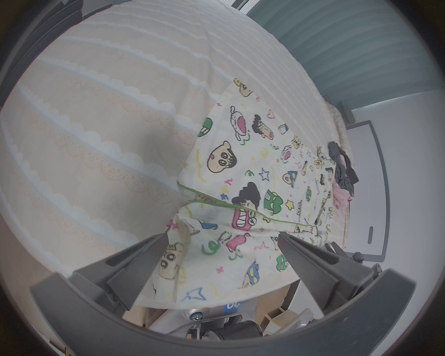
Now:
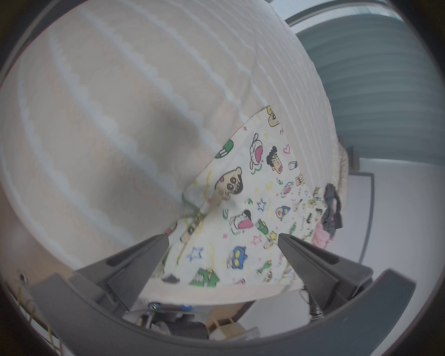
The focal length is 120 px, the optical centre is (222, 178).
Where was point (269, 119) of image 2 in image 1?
[241, 90]
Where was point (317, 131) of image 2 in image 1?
[298, 94]
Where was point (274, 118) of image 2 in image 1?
[245, 88]
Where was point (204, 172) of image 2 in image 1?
[192, 153]
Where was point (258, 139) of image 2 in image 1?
[236, 111]
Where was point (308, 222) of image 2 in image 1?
[322, 183]
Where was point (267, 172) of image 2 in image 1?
[258, 141]
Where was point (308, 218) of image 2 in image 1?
[320, 180]
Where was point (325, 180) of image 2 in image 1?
[325, 139]
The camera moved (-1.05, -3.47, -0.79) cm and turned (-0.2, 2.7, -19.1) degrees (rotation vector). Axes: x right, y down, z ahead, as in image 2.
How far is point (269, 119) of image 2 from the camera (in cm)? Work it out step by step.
In image 1: (241, 90)
Lens distortion: too large to triangulate
Estimated depth ≈ 20.7 cm
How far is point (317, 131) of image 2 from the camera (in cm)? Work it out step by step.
In image 1: (298, 94)
Lens distortion: too large to triangulate
Estimated depth ≈ 42.7 cm
